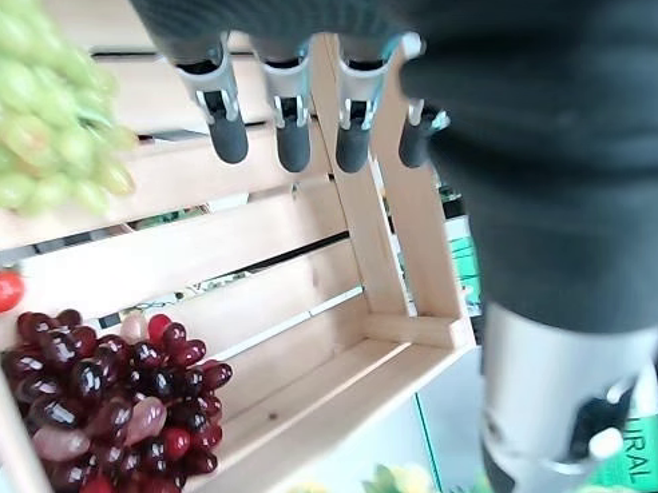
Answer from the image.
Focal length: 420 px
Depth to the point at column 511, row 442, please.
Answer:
132 mm
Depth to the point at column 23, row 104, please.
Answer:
259 mm
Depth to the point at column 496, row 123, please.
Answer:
72 mm
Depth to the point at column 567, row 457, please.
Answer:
127 mm
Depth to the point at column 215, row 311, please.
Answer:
403 mm
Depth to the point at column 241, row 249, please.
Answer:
435 mm
